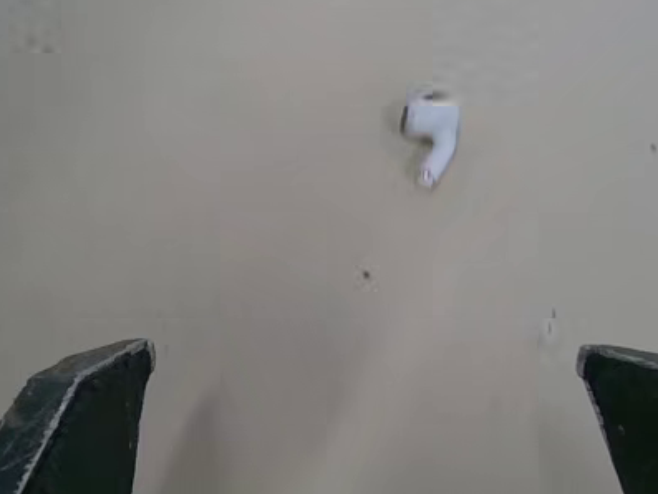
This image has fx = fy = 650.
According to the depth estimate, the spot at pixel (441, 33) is 21.0 cm from the camera.
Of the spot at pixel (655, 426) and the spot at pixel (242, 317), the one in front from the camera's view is the spot at pixel (655, 426).
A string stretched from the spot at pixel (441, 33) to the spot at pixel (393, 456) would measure 13.9 cm.
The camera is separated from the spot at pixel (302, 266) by 15.1 cm.
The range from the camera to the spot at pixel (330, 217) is 16.1 cm.
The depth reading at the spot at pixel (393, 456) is 12.8 cm.
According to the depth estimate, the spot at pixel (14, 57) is 17.1 cm from the camera.
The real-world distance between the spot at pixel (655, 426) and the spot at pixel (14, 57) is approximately 16.9 cm.
